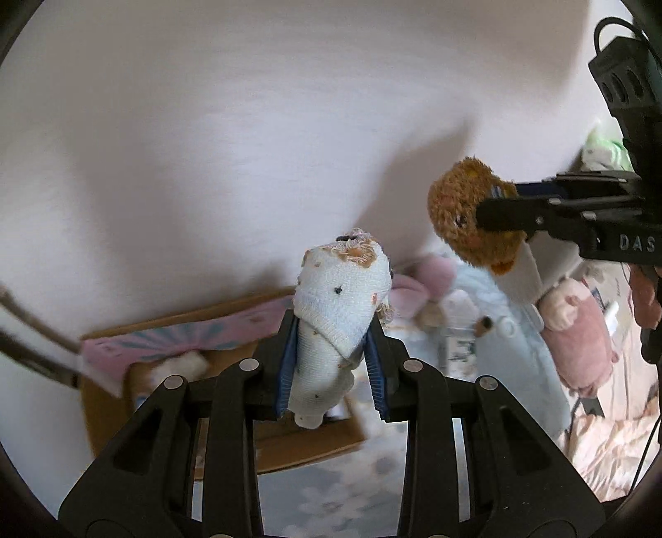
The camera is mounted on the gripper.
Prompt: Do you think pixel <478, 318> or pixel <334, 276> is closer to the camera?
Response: pixel <334, 276>

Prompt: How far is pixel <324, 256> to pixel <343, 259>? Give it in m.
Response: 0.009 m

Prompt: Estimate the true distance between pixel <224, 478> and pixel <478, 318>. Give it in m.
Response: 0.427 m

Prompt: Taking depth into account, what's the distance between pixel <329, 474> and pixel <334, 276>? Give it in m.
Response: 0.294 m

